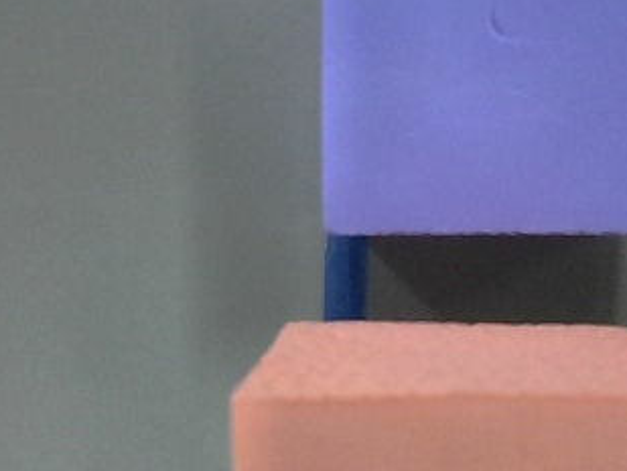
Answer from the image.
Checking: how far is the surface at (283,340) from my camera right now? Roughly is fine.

15 cm

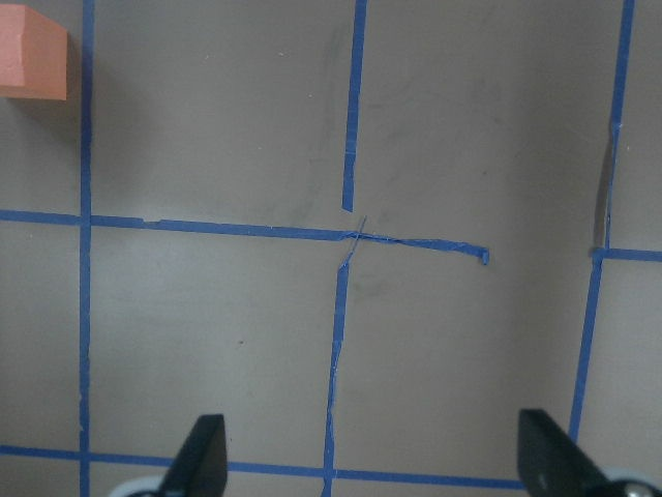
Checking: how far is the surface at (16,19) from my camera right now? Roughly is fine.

37 cm

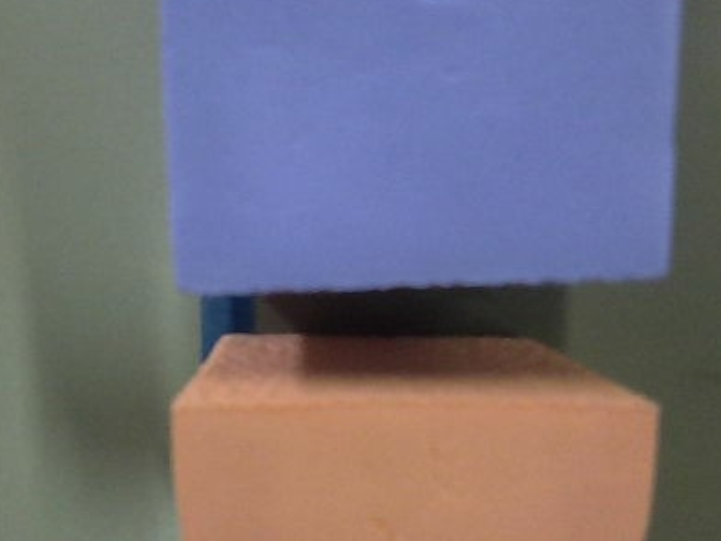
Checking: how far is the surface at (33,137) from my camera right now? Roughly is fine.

16 cm

